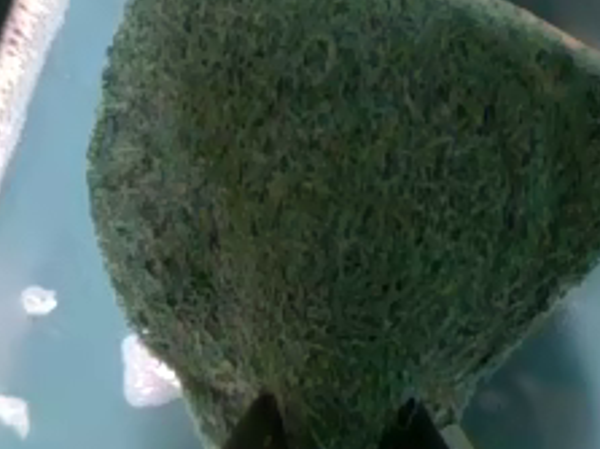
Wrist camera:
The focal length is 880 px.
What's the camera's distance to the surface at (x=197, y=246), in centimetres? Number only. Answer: 9.3
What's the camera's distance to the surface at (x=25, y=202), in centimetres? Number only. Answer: 14.1
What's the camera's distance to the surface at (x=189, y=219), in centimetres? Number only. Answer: 9.3
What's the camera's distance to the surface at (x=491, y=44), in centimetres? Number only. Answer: 8.7
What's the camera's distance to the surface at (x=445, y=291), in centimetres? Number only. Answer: 9.0
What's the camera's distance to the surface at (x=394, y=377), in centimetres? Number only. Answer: 9.0
